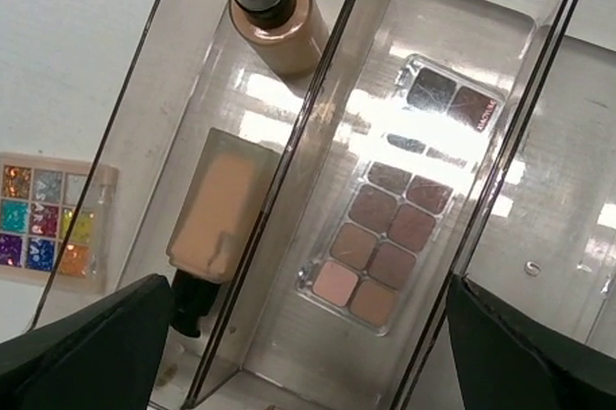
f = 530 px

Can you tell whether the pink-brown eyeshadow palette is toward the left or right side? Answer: right
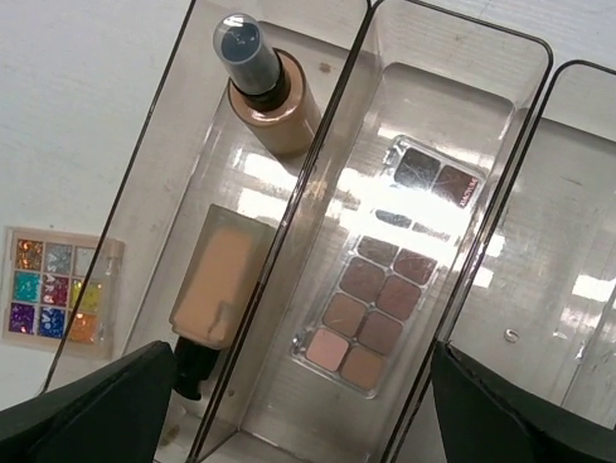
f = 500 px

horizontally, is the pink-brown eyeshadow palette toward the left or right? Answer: right
